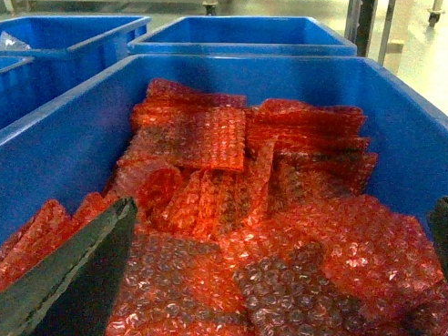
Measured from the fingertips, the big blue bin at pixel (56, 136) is 27.4 cm away.
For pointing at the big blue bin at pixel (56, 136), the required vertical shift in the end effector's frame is down.
